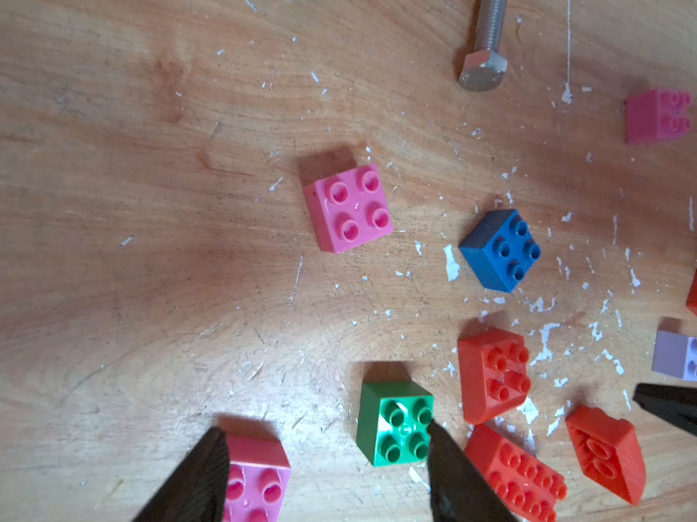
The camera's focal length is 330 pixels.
Prompt: How much does the wrist need to advance for the fingertips to be even with the green brick at (397, 424)? No need to be exact. Write numbers in words.
Response: Forty-five millimetres

Prompt: Please check if the fingers are aligned to the pink brick at (252, 486) within 43 millimetres. Answer yes or no.
Response: No

Prompt: Along the approach direction, how far is the bolt at (483, 32) past the fingertips? No need to be exact. Write numbers in words.
Response: One hundred fifty-one millimetres

Prompt: You're looking through the wrist camera. How would you move to aim straight at the bolt at (483, 32)? No need to be exact. Write numbers in words.
Response: Right by eighty-eight millimetres; up by one hundred seven millimetres

Prompt: Left or right: where is the green brick at (397, 424) relative to the jaws?
Response: Right

